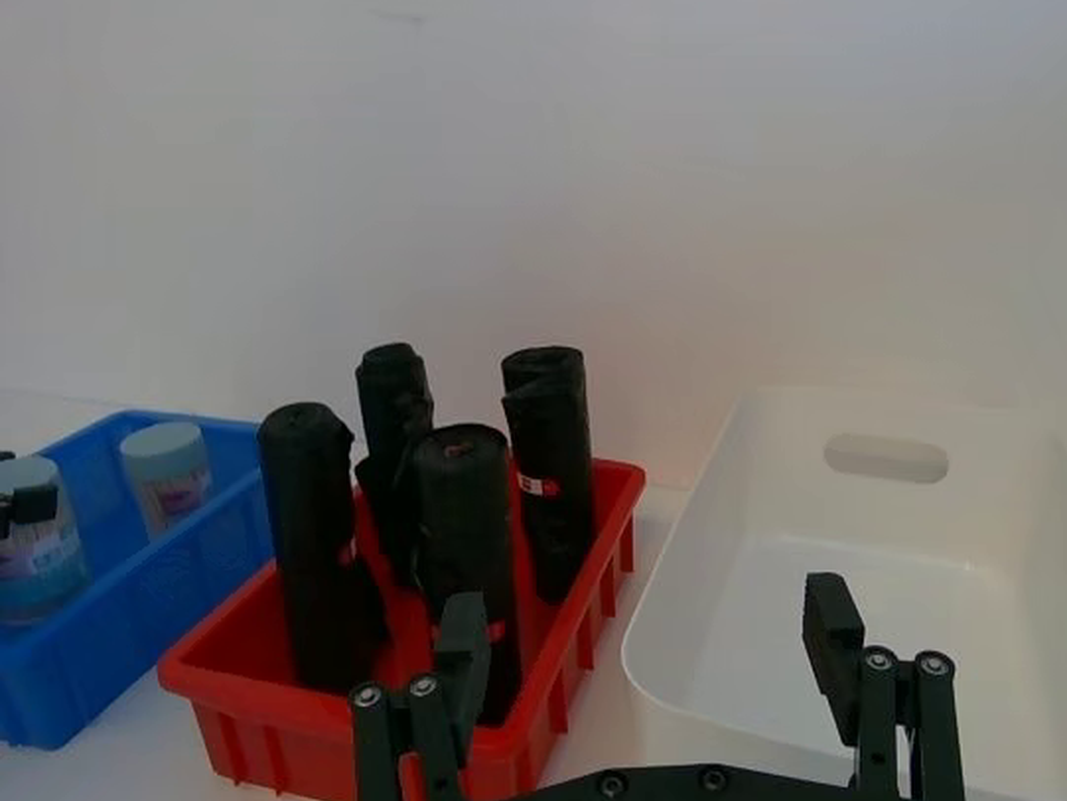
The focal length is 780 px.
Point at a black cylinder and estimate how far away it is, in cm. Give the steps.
Position in the image: (336, 616)
Opposite edges: (277, 555), (353, 543)
Apparent span = sqrt((353 - 277)**2 + (555 - 543)**2) = 77 px
Real span ~ 3.6 cm
Distance from the camera = focal length * real span / apparent span = 780 * 3.6 / 77 = 36.5 cm
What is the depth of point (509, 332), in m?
0.618
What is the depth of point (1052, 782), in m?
0.353
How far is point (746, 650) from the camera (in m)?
0.453
